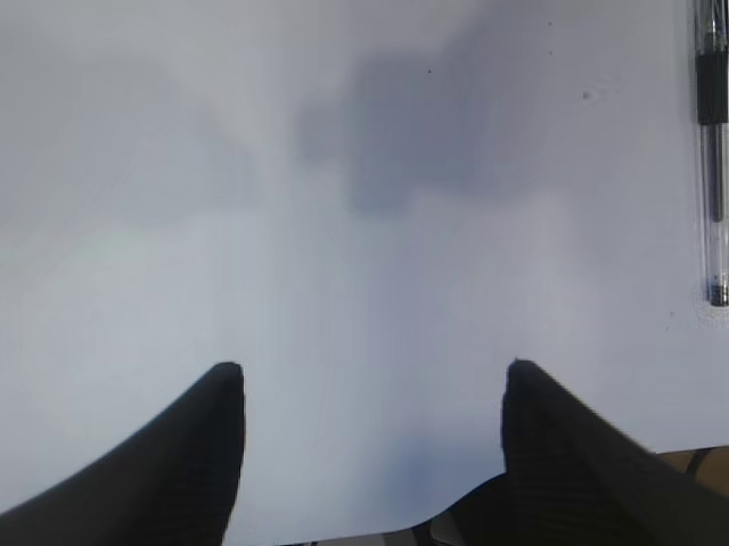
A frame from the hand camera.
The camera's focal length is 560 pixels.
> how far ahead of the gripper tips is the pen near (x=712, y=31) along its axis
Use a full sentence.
Along where the gripper points, the separation between its tips and the pen near (x=712, y=31) is 15.5 cm.
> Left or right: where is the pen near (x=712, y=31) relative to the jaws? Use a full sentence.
The lateral correction needed for the pen near (x=712, y=31) is to the right.
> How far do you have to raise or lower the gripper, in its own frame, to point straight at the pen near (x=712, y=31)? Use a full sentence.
The gripper's vertical error to the pen near (x=712, y=31), expressed in its own frame, is 7.5 cm up.
